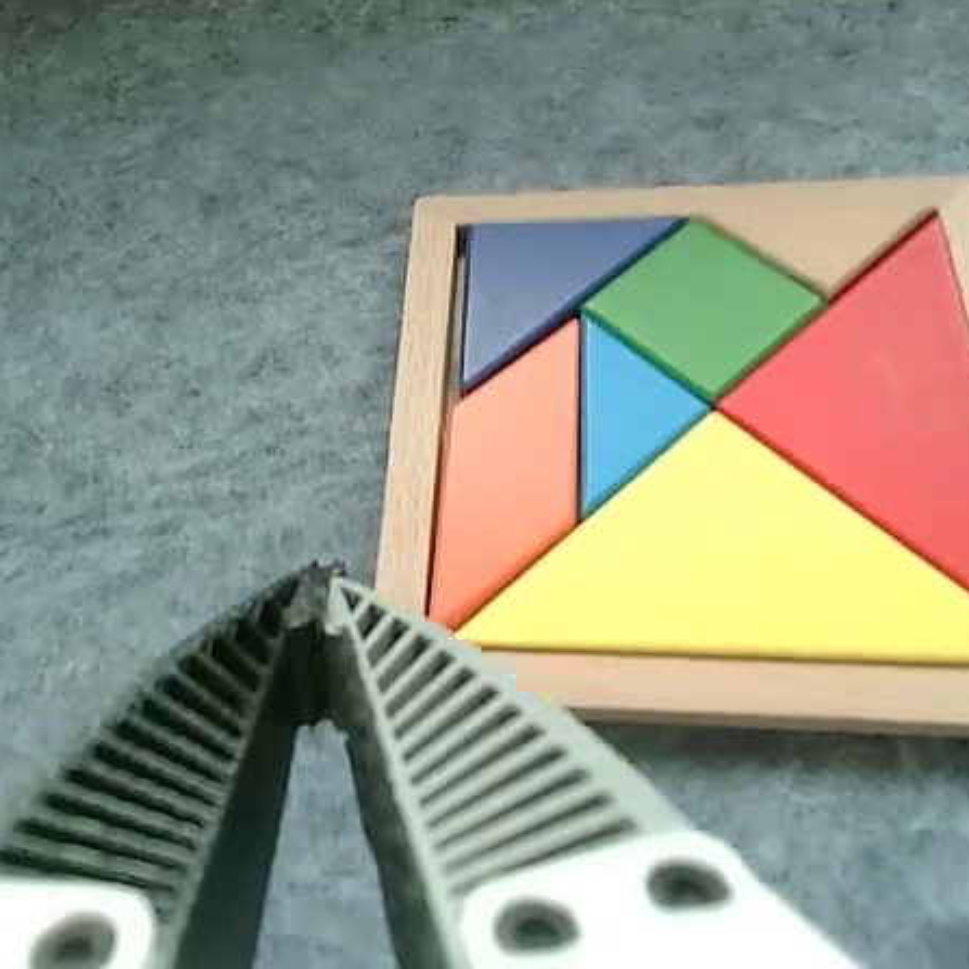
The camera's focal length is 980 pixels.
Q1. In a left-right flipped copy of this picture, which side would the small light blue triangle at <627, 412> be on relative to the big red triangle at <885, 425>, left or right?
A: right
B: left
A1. A

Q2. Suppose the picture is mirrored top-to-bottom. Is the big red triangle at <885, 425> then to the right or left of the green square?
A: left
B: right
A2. B

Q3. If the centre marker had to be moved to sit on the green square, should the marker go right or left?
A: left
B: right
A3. B

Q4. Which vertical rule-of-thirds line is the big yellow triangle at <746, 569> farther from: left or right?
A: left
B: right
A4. A

